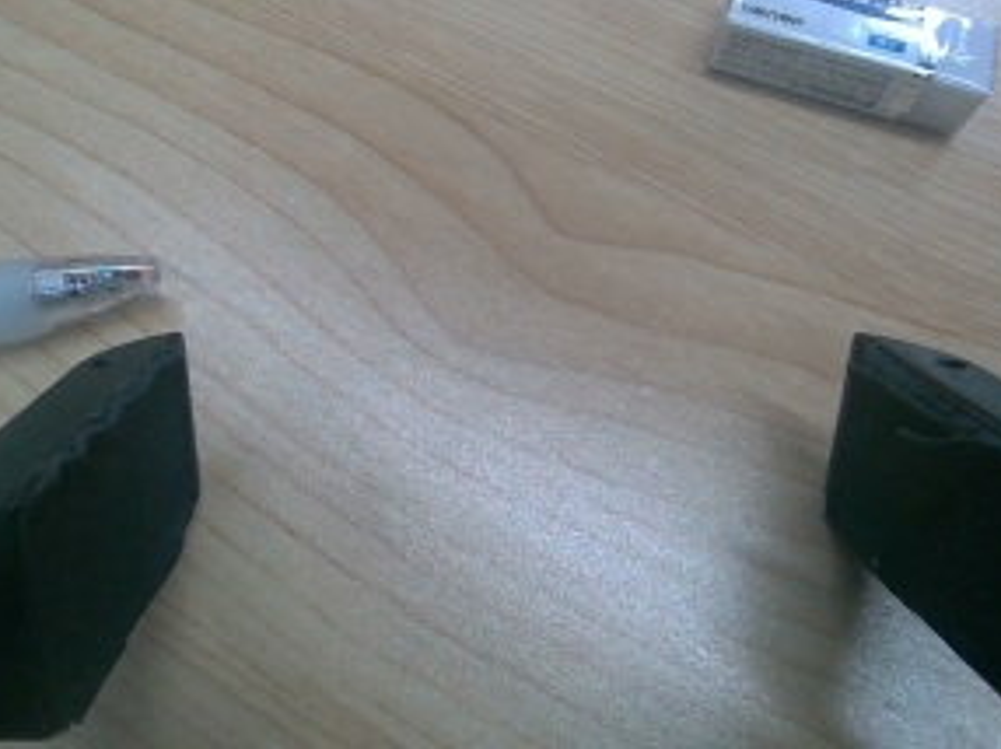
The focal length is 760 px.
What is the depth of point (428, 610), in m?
0.09
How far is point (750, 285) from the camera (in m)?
0.12
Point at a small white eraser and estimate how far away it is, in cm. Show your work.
Location: (852, 43)
Endpoints: (725, 13), (992, 86)
Span in pixels = √((992 − 725)² + (86 − 13)²) = 277 px
Real span ≈ 4.4 cm
Depth = focal length × real span / span in pixels = 760 × 4.4 / 277 = 12.1 cm
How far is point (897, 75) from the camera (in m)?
0.12
